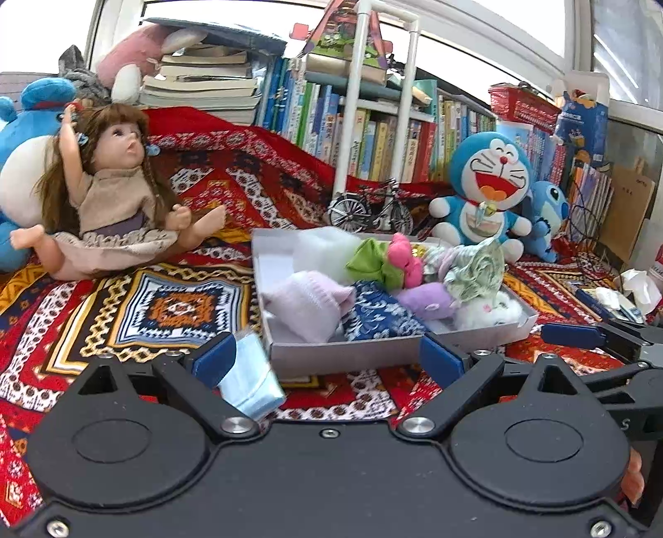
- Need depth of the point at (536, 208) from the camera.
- 23.2 inches
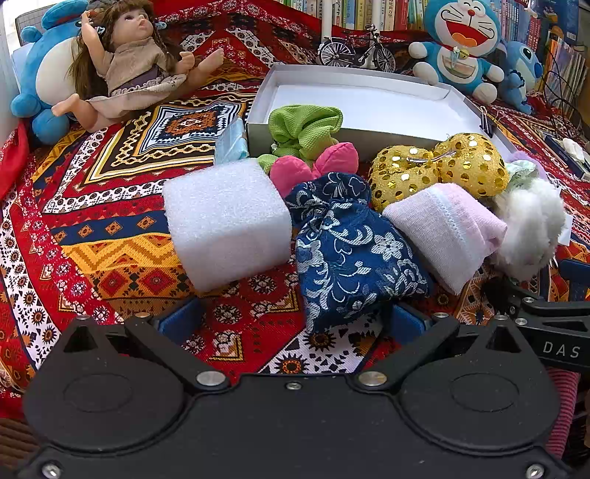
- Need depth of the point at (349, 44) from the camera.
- 17.9 inches
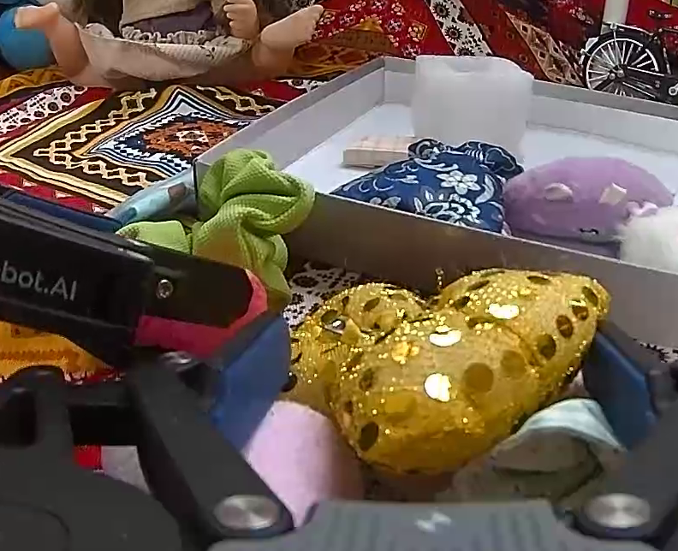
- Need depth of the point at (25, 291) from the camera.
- 4.5 inches
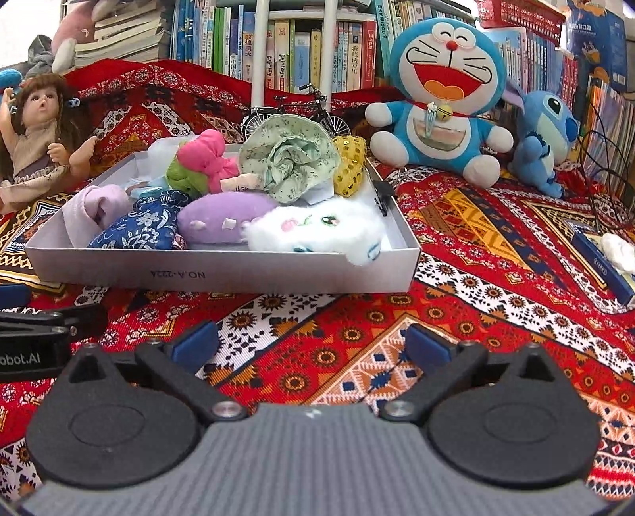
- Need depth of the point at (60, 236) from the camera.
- 7.6 inches
